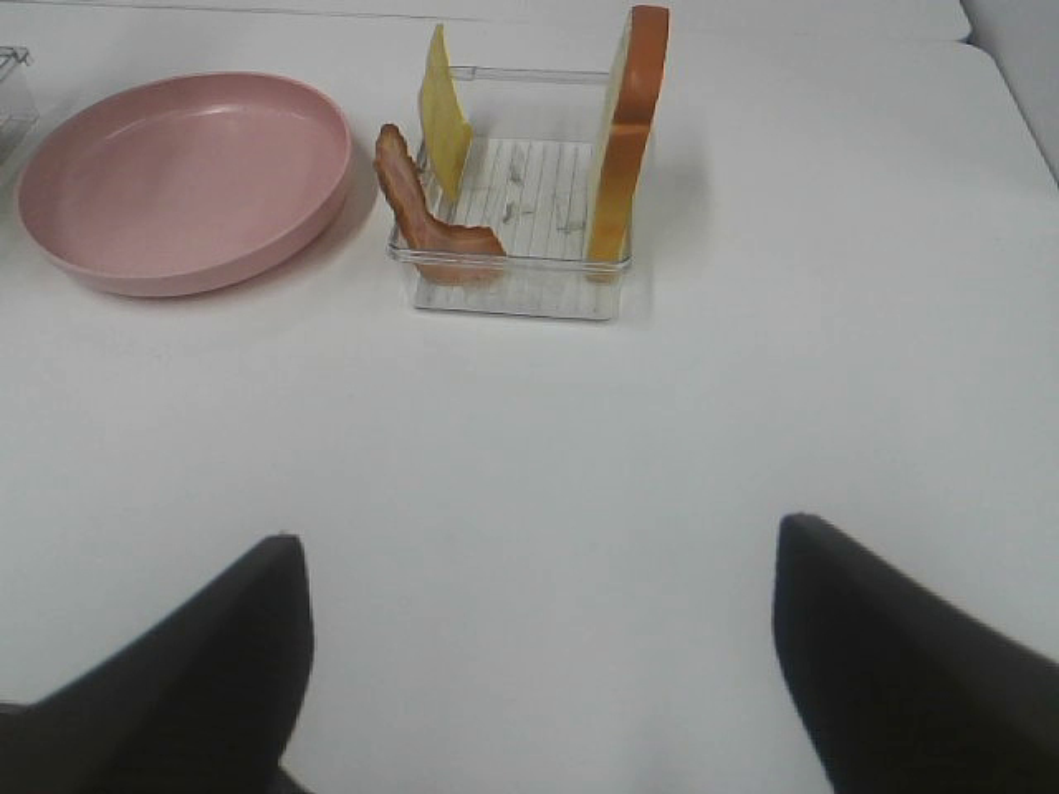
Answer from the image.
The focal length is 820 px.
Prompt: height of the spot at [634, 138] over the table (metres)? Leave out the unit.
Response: 0.099

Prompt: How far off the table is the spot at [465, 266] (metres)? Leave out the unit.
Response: 0.037

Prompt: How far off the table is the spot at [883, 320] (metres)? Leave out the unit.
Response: 0.000

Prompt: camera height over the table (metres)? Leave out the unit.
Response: 0.350

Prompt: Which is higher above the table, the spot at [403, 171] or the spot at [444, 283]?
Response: spot at [403, 171]

